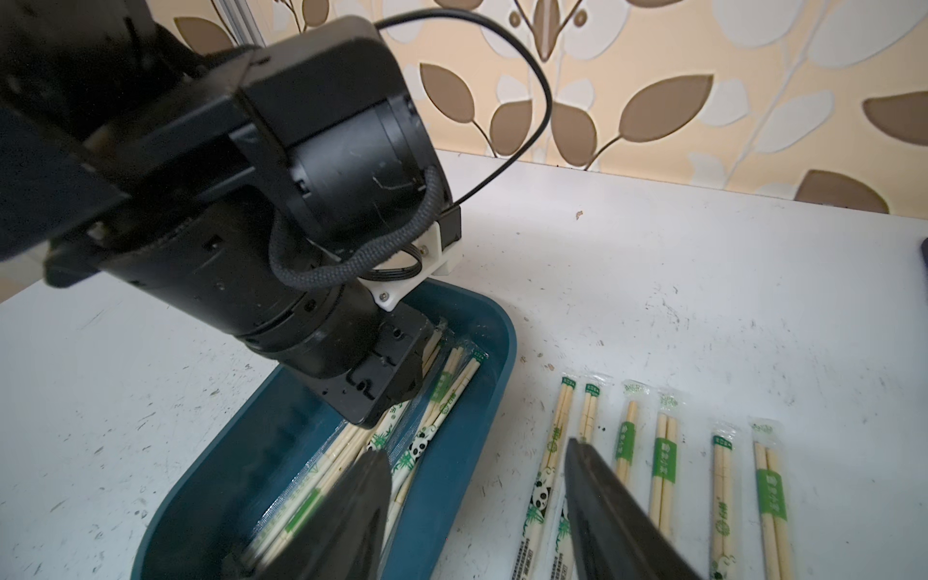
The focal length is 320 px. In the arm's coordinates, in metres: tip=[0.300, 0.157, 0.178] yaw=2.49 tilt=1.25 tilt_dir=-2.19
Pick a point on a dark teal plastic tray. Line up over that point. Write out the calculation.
Dark teal plastic tray: at (282, 426)
Spot straight below the gripper: (498, 559)
Gap right in the picture ≈ -0.168 m
Gap up in the picture ≈ 0.075 m
Picture right, in the arm's axes = (cos(yaw), sin(yaw)) = (cos(2.49), sin(2.49)) = (-0.795, 0.606)
Picture up, in the arm's axes = (-sin(yaw), cos(yaw)) = (-0.606, -0.795)
Move = gap right · picture right + gap up · picture up = -0.168 · (-0.795, 0.606) + 0.075 · (-0.606, -0.795) = (0.088, -0.161) m
Goal = tip + move = (0.300, 0.157) + (0.088, -0.161) = (0.388, -0.004) m
Distance to move = √(0.088² + (-0.161)²) = 0.183 m
Already lined up (within 0.02 m)? 0.183 ≥ 0.02, so no
